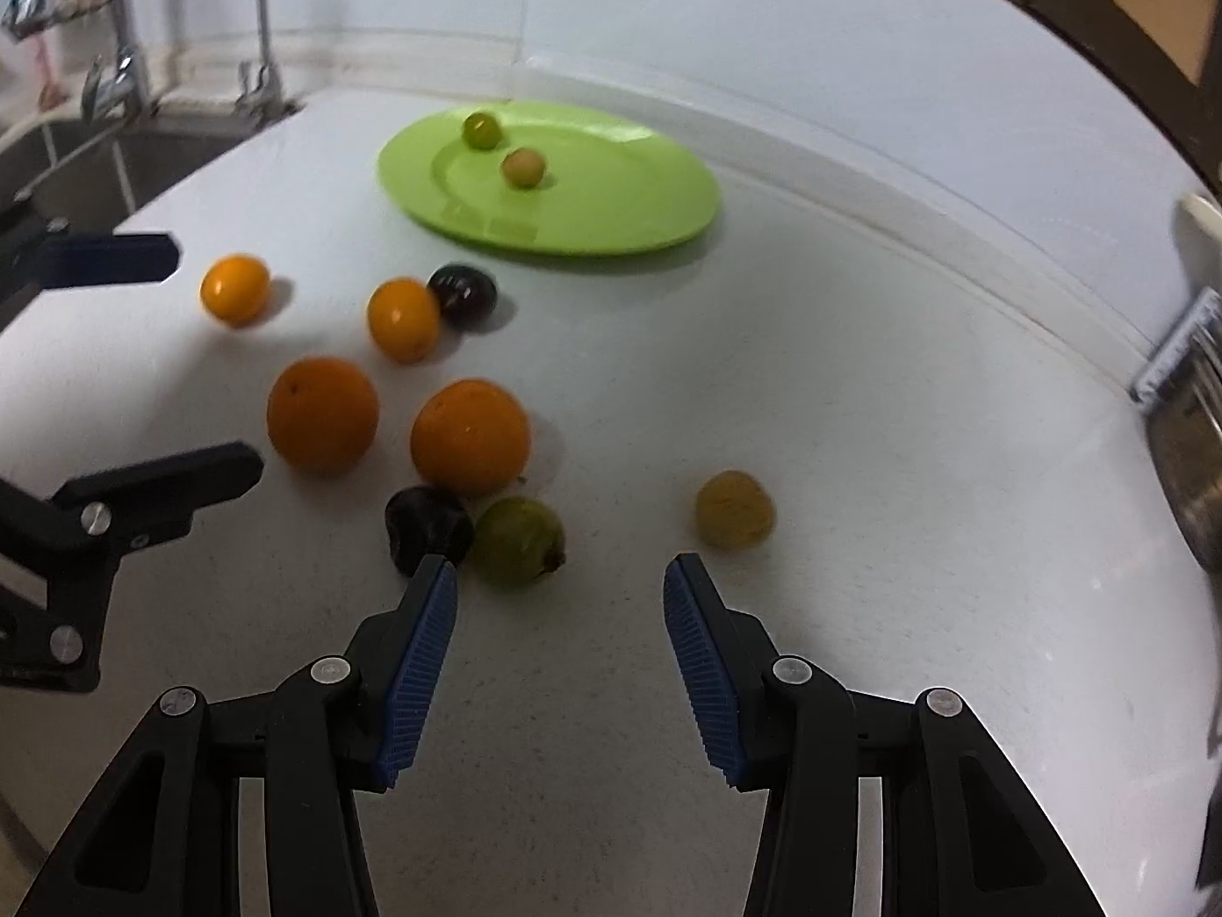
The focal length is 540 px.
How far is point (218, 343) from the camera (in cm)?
21.4
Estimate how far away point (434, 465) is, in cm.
16.5
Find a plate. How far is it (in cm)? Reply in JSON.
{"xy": [623, 205], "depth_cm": 31.6}
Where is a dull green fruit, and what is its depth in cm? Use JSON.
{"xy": [520, 543], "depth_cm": 15.3}
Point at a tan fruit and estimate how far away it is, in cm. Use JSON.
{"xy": [735, 509], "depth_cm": 17.1}
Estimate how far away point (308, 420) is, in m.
0.160
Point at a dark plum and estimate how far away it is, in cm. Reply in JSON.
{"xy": [427, 527], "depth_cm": 15.3}
